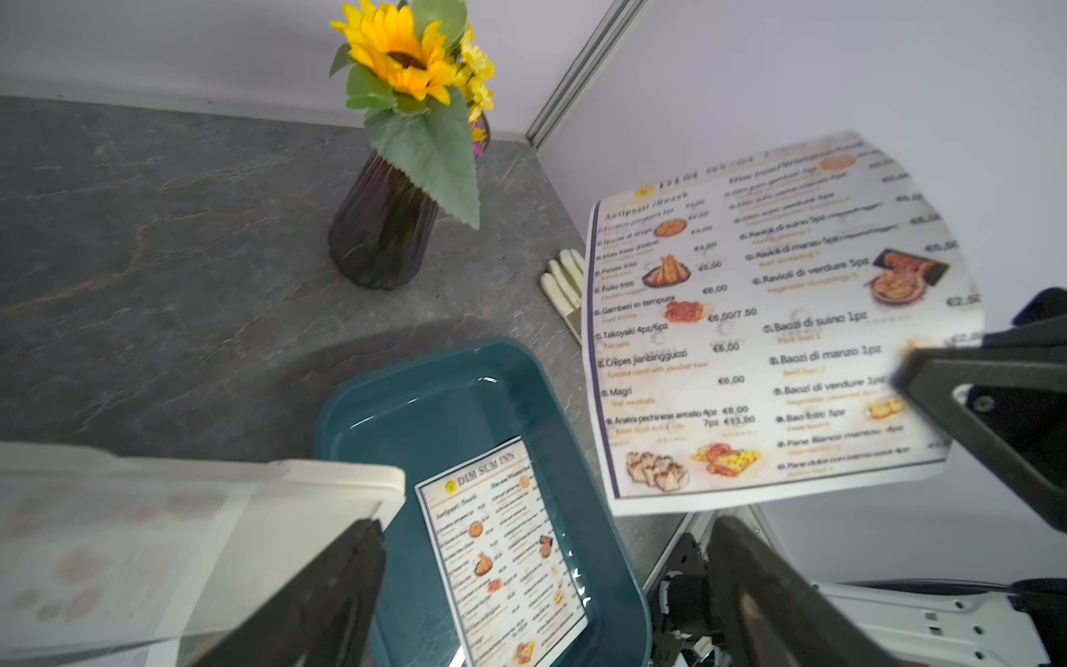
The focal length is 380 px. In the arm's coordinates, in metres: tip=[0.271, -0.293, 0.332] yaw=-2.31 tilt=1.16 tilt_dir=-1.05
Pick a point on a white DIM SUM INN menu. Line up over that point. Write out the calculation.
White DIM SUM INN menu: at (751, 323)
Spot straight below the gripper: (321, 581)
Offset right in the picture ≈ 0.073 m
Offset up in the picture ≈ 0.070 m
Picture right, in the arm's axes = (cos(yaw), sin(yaw)) = (cos(-2.31), sin(-2.31)) = (-0.674, -0.739)
Picture up, in the arm's axes = (-sin(yaw), cos(yaw)) = (0.739, -0.674)
Move = offset right · picture right + offset up · picture up = 0.073 · (-0.674, -0.739) + 0.070 · (0.739, -0.674) = (0.003, -0.101) m
New position = tip + move = (0.271, -0.293) + (0.003, -0.101) = (0.274, -0.394) m
Distance to move = √(0.003² + (-0.101)²) = 0.101 m
Lined up already (within 0.02 m)? 0.101 ≥ 0.02, so no
